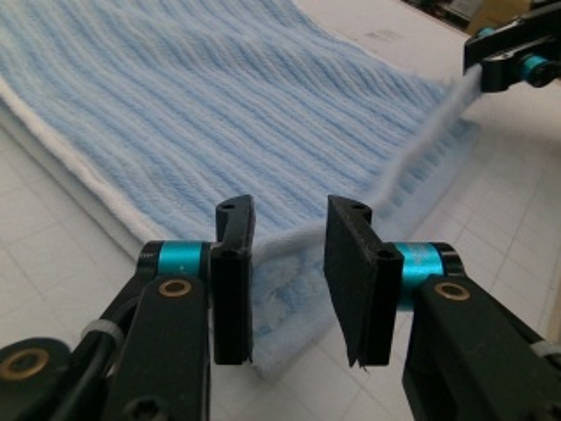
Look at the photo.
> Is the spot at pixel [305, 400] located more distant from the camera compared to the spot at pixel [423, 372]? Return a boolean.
True
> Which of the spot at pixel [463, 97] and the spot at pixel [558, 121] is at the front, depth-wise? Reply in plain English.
The spot at pixel [463, 97] is nearer the lens.
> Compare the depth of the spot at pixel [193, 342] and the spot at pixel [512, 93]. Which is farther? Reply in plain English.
The spot at pixel [512, 93] is more distant.
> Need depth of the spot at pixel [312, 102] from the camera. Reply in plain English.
Looks like 26cm.
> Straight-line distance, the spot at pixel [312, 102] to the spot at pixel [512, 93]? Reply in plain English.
Roughly 25cm in a straight line.
